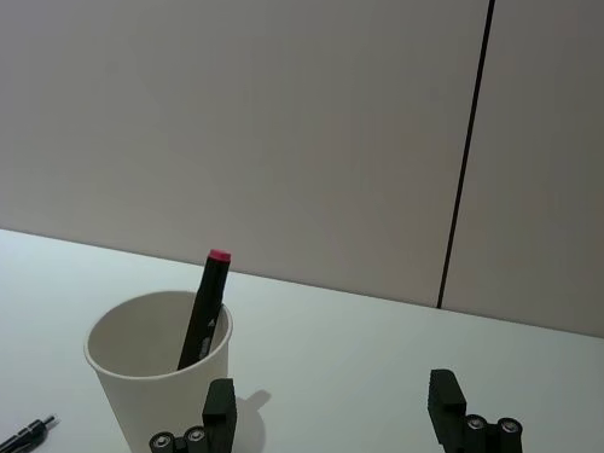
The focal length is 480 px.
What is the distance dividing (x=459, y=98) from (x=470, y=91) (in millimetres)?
10

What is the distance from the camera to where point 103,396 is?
1.290ft

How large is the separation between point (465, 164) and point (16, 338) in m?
0.46

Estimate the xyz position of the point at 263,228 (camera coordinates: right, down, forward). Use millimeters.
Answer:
(-42, 3, 531)

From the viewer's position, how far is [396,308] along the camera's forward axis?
1.663ft

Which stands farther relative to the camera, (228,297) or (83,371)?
(228,297)

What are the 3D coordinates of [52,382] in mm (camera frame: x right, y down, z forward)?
(-215, 135, 409)

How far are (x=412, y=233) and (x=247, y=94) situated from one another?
0.21m

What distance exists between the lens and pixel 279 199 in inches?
20.01

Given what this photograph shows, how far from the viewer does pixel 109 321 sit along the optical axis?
12.29 inches

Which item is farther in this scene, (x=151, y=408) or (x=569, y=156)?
(x=569, y=156)

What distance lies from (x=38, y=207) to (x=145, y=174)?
0.18 m

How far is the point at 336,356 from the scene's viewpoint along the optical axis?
1.445 feet

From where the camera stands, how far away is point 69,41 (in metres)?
0.50

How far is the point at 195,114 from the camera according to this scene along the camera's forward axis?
0.49 metres

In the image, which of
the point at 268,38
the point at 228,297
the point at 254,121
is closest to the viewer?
the point at 268,38

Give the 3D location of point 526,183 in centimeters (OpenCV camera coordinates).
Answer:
(20.1, -3.9, 42.1)

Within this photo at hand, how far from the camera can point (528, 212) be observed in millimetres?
431

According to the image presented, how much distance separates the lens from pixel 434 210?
0.46m

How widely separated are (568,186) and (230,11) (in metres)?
0.34

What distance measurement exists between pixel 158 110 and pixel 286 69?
0.488 ft

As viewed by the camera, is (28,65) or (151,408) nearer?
(151,408)

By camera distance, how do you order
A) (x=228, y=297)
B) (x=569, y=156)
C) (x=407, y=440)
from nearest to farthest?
1. (x=407, y=440)
2. (x=569, y=156)
3. (x=228, y=297)
